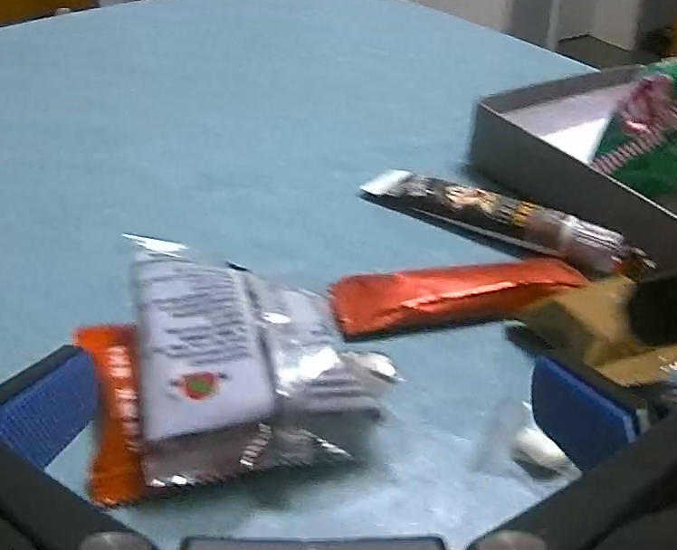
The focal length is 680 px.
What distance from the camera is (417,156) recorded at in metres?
0.403

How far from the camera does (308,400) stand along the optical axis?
0.195m

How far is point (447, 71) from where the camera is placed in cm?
52.7

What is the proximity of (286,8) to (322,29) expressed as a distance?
0.257 feet

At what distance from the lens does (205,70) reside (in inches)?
19.28

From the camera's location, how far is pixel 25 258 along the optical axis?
0.291 meters

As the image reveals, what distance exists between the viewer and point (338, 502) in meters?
0.208

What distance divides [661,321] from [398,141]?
279 mm

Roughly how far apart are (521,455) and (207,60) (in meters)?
0.407

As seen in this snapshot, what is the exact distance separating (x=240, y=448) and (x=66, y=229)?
0.175 m

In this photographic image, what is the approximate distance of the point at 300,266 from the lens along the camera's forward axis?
0.306m

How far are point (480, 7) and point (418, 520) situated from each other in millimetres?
2676

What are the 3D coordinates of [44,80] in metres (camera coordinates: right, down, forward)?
(-0.224, -0.145, 0.461)

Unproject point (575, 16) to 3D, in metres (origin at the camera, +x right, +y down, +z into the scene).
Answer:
(1.327, -1.394, 3.360)

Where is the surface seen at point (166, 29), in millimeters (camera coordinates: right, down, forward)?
(-157, -222, 570)

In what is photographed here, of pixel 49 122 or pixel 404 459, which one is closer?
pixel 404 459

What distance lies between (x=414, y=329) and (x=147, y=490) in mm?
130

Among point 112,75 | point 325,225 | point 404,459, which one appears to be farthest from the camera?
point 112,75

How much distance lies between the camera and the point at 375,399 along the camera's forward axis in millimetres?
207

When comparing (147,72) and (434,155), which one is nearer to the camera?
(434,155)

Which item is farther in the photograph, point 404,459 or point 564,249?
point 564,249

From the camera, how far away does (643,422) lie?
0.338 ft

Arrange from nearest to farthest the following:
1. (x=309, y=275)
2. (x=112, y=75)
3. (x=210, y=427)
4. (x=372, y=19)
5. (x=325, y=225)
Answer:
(x=210, y=427) → (x=309, y=275) → (x=325, y=225) → (x=112, y=75) → (x=372, y=19)
